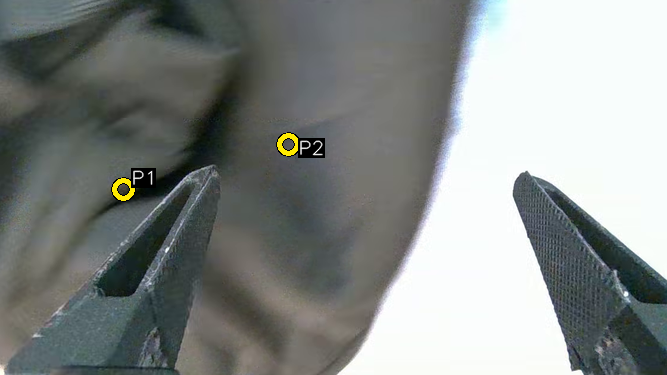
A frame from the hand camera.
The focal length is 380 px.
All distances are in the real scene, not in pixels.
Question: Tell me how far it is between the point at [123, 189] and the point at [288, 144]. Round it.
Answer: 0.09 metres

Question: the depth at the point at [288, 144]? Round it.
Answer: 0.17 metres

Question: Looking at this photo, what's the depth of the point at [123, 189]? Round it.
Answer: 0.20 metres

